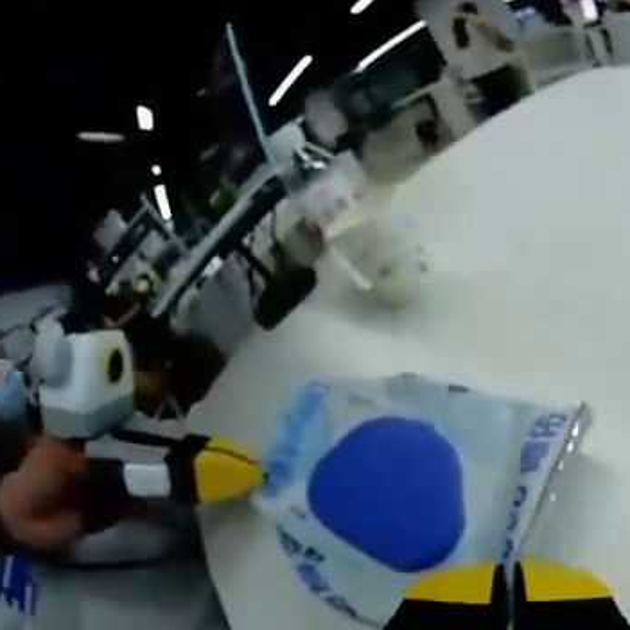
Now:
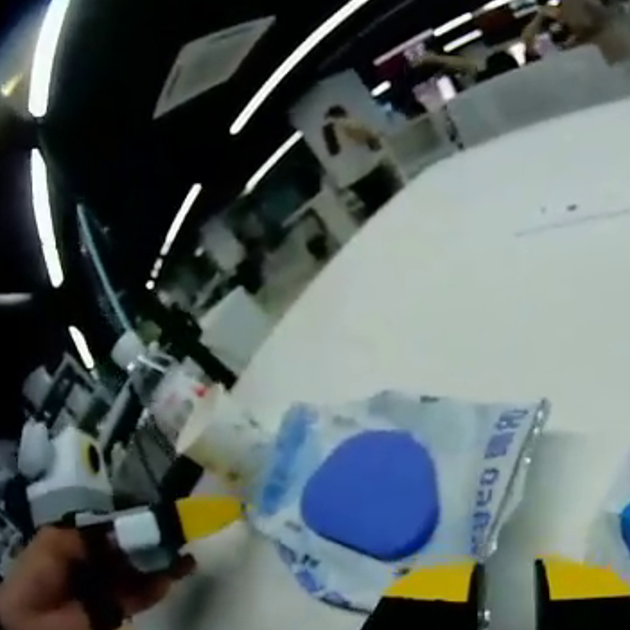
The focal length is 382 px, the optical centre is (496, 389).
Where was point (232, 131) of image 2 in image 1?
[353, 11]
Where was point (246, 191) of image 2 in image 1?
[358, 69]
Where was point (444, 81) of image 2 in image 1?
[586, 1]
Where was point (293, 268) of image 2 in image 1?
[398, 149]
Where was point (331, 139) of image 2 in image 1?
[460, 32]
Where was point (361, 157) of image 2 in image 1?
[489, 54]
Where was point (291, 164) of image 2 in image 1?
[412, 49]
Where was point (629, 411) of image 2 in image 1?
out of view
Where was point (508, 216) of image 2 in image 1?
out of view
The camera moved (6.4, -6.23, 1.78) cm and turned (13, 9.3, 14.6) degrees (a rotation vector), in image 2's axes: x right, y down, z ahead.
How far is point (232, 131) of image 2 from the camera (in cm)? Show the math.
Same point in image 1: (353, 11)
Lens distortion: too large to triangulate
Estimated depth ≈ 289.5 cm
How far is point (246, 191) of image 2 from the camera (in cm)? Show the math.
Same point in image 1: (358, 69)
Lens distortion: too large to triangulate
Estimated depth ≈ 336.4 cm
